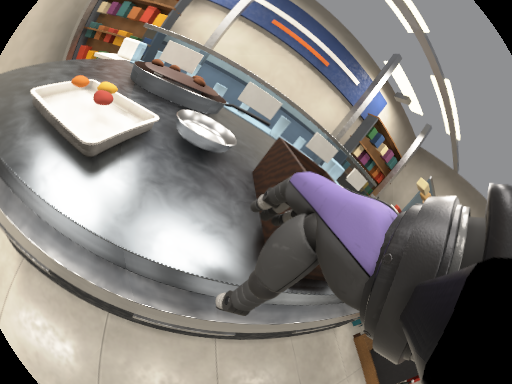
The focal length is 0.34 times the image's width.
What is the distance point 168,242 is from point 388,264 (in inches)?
8.26

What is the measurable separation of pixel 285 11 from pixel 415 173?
16.473 feet

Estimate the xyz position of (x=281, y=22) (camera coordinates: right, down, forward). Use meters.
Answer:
(0.404, -2.685, 1.820)

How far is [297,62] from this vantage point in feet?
7.723

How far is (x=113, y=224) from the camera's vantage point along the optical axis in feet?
0.491

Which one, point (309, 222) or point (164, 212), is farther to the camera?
point (164, 212)

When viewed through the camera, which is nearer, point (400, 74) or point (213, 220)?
point (213, 220)

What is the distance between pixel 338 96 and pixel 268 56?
4.949ft

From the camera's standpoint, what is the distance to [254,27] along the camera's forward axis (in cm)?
193.3

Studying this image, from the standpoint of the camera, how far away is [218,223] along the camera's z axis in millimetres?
265

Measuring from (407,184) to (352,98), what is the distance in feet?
10.068

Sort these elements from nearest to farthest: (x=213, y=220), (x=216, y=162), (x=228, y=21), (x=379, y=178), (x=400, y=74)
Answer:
(x=213, y=220)
(x=216, y=162)
(x=228, y=21)
(x=400, y=74)
(x=379, y=178)

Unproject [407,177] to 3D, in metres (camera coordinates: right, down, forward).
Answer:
(4.366, -0.418, 3.697)

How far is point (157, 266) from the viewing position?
161mm

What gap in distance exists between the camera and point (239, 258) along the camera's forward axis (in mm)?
237

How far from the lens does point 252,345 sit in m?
0.798

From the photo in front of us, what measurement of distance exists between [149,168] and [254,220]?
0.213 metres

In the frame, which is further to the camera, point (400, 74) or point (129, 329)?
point (400, 74)

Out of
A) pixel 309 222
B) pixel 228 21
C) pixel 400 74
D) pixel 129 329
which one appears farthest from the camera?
pixel 400 74

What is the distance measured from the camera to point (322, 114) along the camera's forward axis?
2.954m

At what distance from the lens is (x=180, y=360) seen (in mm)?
523

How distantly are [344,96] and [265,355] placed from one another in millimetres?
3786

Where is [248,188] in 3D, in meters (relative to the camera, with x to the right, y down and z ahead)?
(-0.018, -0.008, 0.413)
